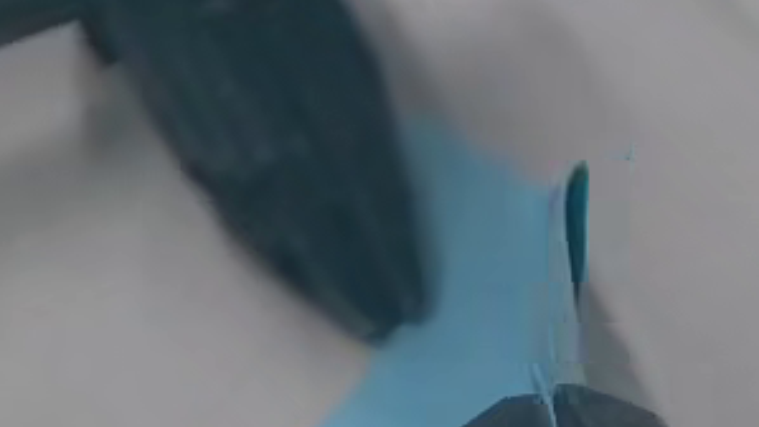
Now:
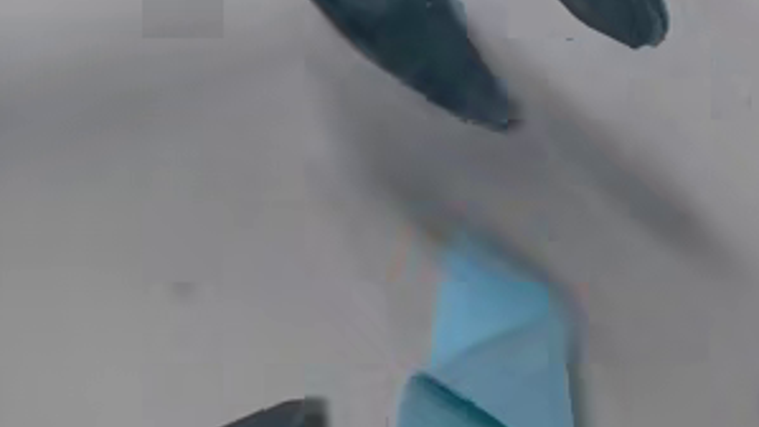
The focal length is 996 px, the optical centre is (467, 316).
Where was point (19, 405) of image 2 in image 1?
out of view
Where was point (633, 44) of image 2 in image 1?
moved
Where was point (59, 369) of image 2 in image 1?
out of view
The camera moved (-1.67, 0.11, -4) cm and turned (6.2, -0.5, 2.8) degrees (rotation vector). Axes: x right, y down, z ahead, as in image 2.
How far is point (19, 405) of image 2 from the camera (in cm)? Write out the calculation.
Same point in image 1: out of view, so can't triangulate
Depth ≈ 21.8 cm
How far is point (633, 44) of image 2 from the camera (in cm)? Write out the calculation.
Same point in image 1: it moved, so can't triangulate
Depth ≈ 19.0 cm
